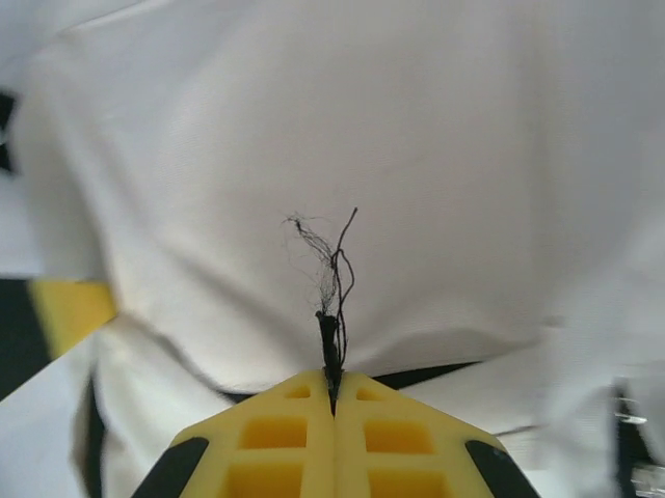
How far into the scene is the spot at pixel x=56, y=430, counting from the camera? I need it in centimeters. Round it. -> Roughly 33 cm.
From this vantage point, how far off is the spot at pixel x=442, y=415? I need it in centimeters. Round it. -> Roughly 7 cm.
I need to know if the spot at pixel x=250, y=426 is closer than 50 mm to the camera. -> Nope.
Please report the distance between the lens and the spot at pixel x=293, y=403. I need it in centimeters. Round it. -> Roughly 8 cm.
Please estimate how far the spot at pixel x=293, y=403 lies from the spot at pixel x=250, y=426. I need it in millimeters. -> Roughly 9 mm.
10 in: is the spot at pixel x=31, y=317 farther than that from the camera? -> Nope.
